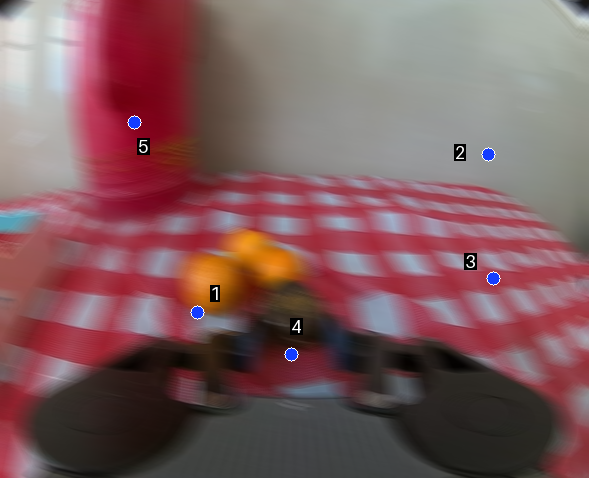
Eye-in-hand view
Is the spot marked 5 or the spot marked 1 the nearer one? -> the spot marked 1
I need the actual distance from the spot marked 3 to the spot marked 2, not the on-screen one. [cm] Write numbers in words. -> thirty-three centimetres
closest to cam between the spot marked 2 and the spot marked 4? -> the spot marked 4
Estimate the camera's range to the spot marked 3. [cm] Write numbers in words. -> twenty-one centimetres
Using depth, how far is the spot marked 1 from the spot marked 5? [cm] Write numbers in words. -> nineteen centimetres
